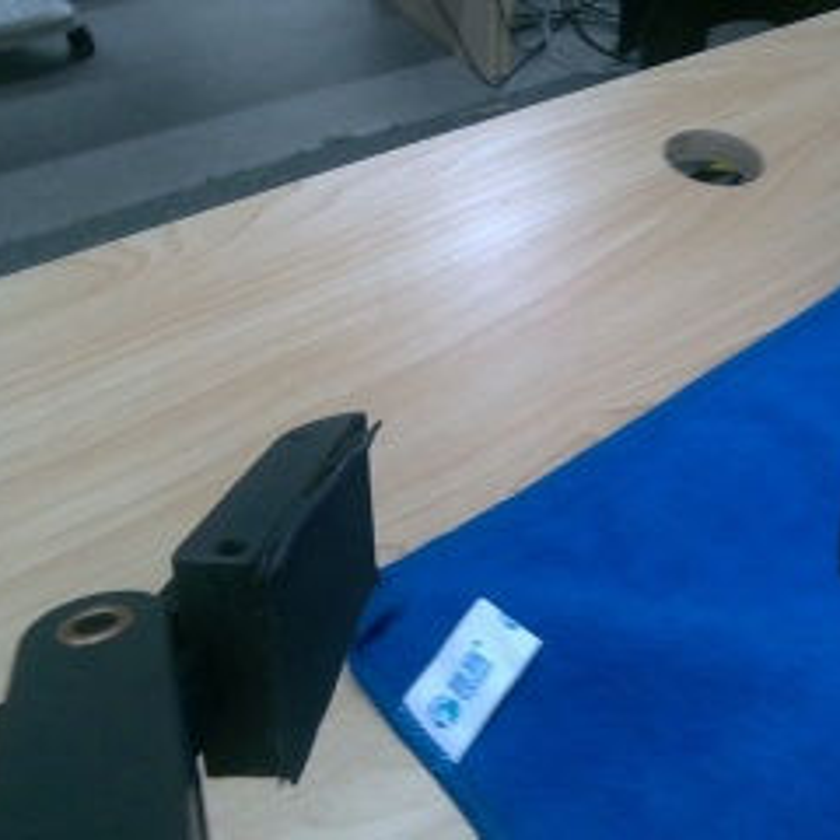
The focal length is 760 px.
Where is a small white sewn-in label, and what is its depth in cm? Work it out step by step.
Pixel: (463, 684)
Opposite edges: (427, 733), (511, 621)
Span in the image = sqrt((511 - 427)^2 + (733 - 621)^2) = 140 px
Real span ≈ 3.6 cm
Distance = focal length * real span / span in the image = 760 * 3.6 / 140 = 19.5 cm
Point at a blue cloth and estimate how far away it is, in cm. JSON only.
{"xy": [722, 712], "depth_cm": 19.5}
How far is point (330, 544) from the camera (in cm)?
8.2
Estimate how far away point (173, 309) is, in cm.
28.1
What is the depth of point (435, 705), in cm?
19.4
